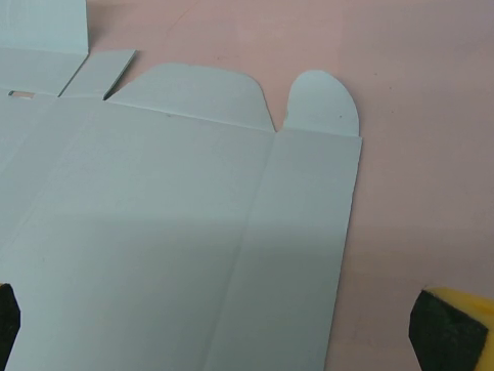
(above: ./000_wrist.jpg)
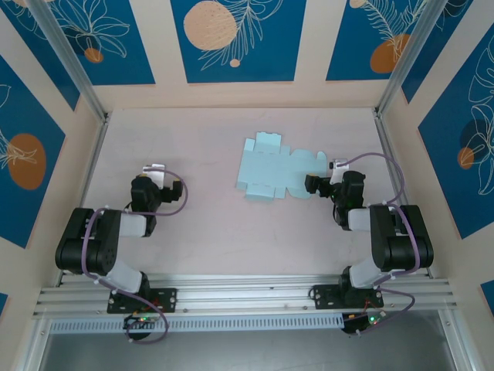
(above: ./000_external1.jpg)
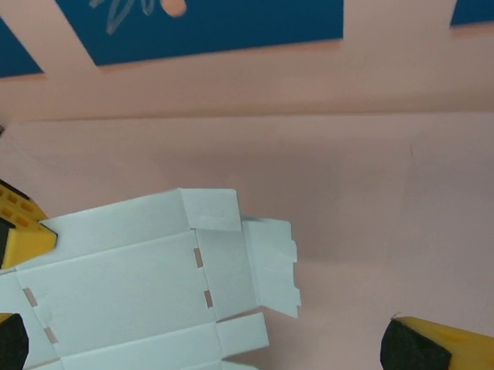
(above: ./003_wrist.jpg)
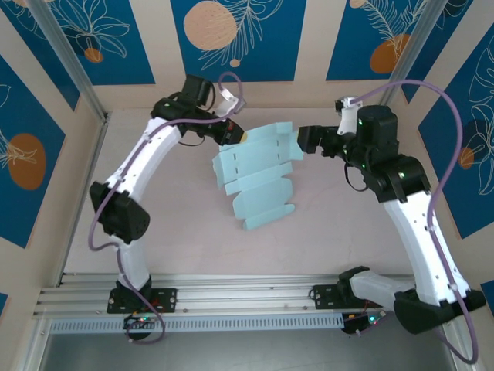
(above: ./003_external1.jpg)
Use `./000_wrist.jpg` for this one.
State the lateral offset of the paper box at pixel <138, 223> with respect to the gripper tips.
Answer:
left by 3.4 cm
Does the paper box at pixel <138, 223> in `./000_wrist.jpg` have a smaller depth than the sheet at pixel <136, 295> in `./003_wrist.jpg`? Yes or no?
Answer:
yes
